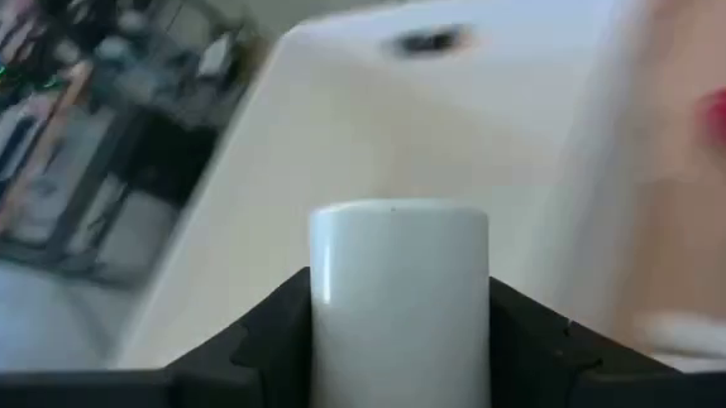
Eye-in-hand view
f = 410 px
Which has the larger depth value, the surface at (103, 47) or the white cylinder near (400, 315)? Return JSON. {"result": "surface at (103, 47)"}
